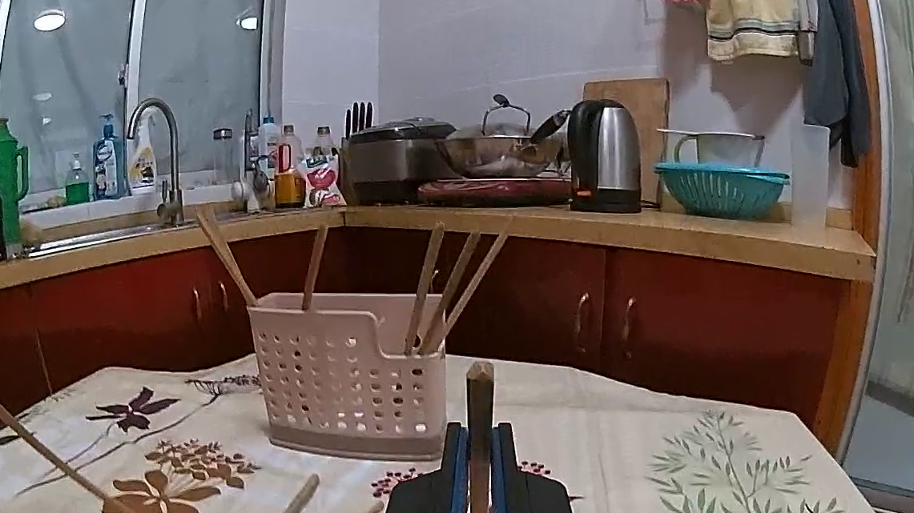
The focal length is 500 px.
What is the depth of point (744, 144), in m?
0.907
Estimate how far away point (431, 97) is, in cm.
168.2
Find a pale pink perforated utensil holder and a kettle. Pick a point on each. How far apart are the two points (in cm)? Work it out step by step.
Pale pink perforated utensil holder: at (339, 380), depth ≈ 43.2 cm
Kettle: at (601, 127), depth ≈ 88.2 cm
Offset across the image ≈ 55.3 cm
Depth offset = 88.2 - 43.2 = 45.0 cm
Distance = sqrt(offset across the image^2 + depth offset^2) = sqrt(55.3^2 + 45.0^2) = 71.3 cm
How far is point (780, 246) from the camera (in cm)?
57.7
